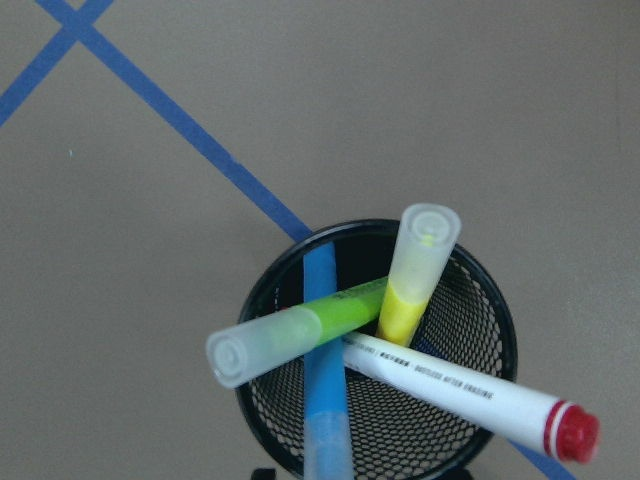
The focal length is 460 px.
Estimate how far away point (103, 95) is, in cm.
23.3
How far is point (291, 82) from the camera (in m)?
0.235
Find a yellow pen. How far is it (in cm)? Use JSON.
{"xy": [430, 227], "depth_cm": 12.9}
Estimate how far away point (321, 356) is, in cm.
17.0
